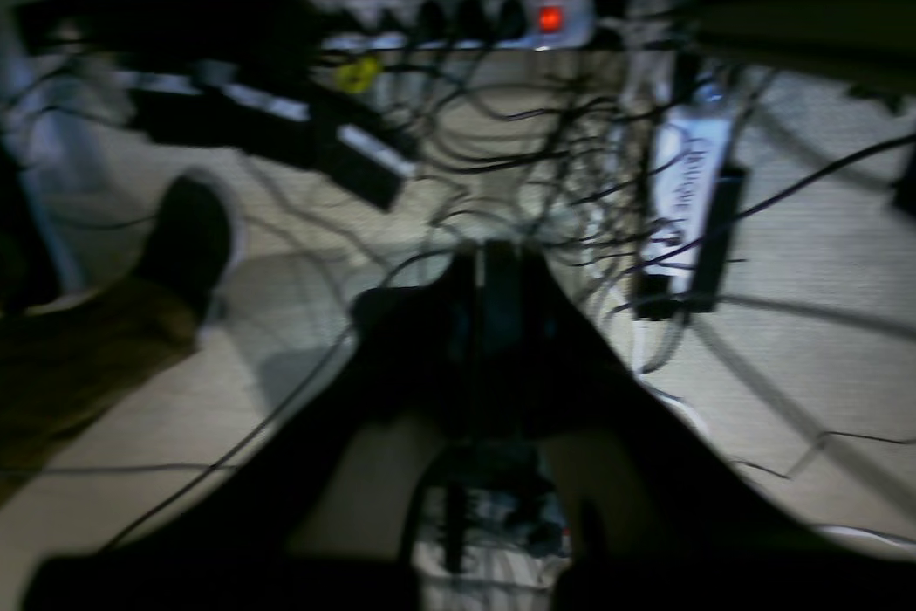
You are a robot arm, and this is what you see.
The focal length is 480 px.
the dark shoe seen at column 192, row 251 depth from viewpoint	69 centimetres
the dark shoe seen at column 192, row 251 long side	17 centimetres
